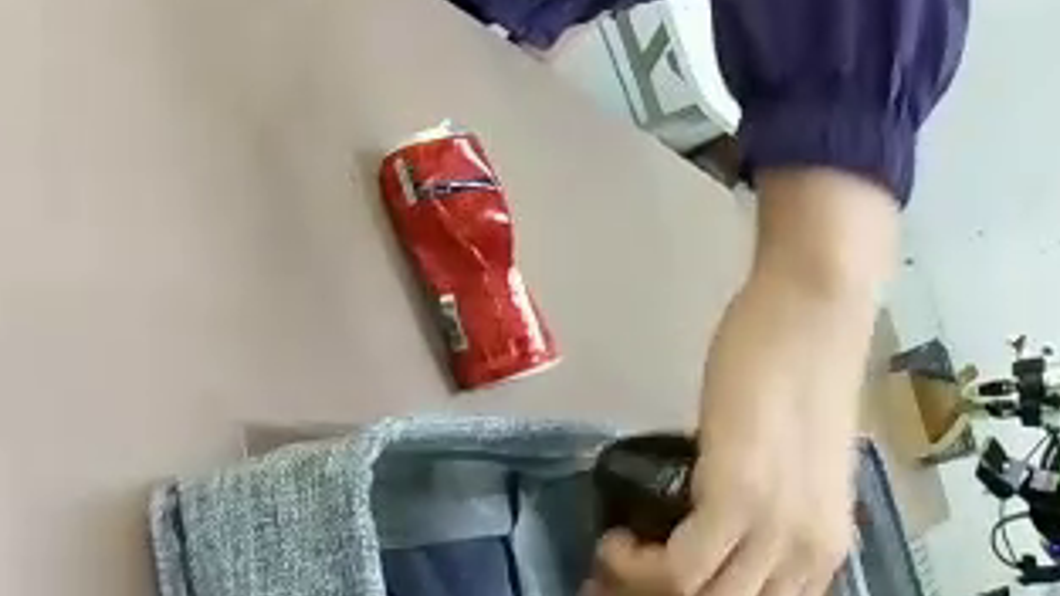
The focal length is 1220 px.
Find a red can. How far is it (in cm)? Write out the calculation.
Position in the image: (448, 201)
Endpoints: (418, 135), (514, 374)
Apparent size = √((514 − 418)² + (374 − 135)²) = 258 px
Actual size ≈ 12.5 cm
Depth = focal length × actual size ÷ apparent size = 1220 × 12.5 ÷ 258 = 59.1 cm
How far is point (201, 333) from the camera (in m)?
0.44
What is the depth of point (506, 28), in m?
0.89
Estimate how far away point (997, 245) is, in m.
3.77
